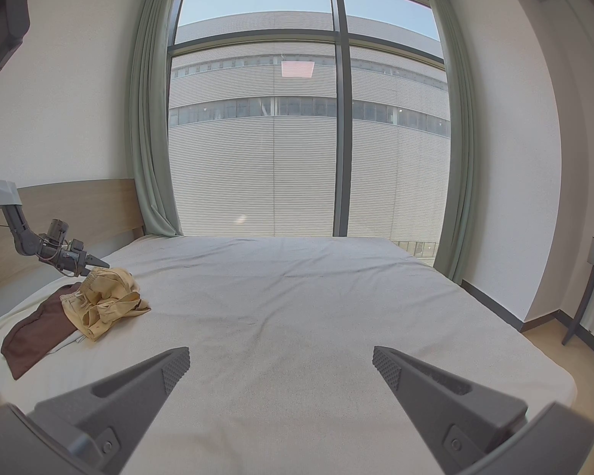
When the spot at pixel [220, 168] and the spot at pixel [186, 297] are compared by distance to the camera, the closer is the spot at pixel [186, 297].
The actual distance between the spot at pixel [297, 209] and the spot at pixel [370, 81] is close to one hundred twenty centimetres.
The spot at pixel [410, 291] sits sixty-nine centimetres from the camera.
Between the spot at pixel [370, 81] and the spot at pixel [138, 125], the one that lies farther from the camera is the spot at pixel [370, 81].
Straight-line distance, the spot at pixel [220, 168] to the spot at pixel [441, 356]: one hundred sixty-four centimetres.
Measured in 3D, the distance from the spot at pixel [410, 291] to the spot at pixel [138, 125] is one hundred ninety-eight centimetres.
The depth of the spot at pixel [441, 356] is thirty-seven centimetres.
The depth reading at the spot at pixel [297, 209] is one hundred fifty-eight centimetres.
